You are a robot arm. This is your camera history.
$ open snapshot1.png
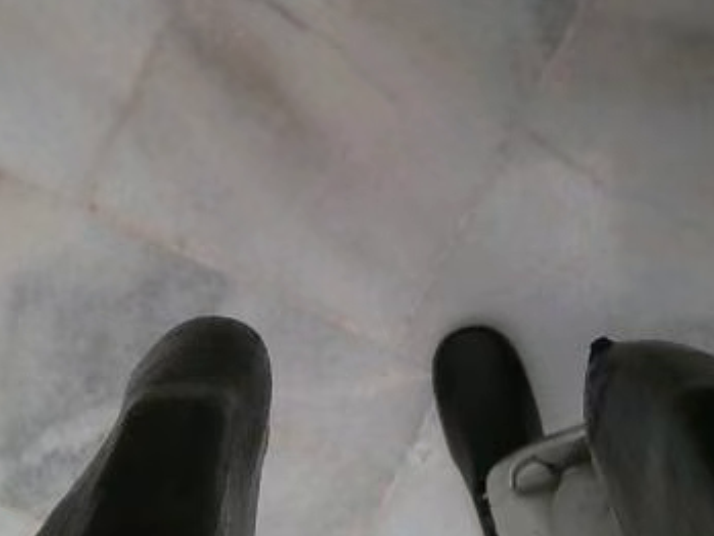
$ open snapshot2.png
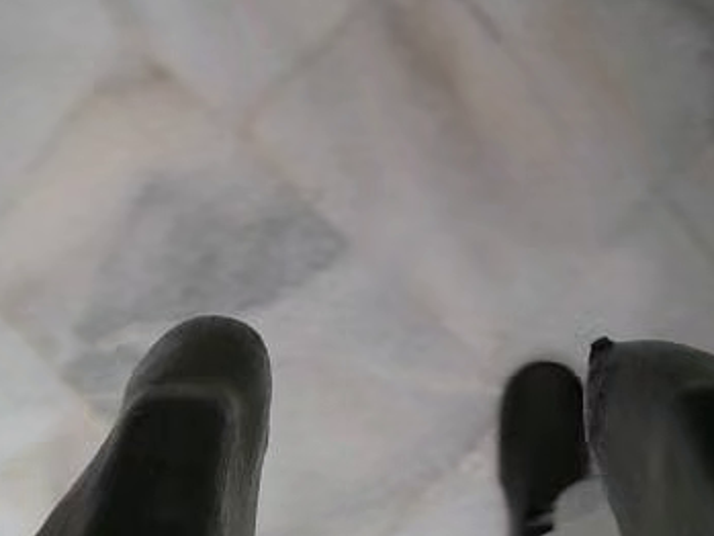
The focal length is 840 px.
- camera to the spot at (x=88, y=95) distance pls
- 71.7 centimetres
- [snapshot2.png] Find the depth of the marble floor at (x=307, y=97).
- 69.6 centimetres
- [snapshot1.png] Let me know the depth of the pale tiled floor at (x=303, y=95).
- 65.5 centimetres
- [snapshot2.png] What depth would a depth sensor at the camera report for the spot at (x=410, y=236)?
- 67.9 centimetres
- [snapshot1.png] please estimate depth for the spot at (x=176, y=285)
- 66.7 centimetres
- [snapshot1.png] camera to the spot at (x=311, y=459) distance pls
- 65.6 centimetres
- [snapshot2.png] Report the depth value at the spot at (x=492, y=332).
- 66.6 centimetres
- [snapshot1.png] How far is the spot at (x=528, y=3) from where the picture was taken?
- 63.6 centimetres
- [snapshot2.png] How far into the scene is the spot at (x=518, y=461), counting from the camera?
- 63.6 centimetres
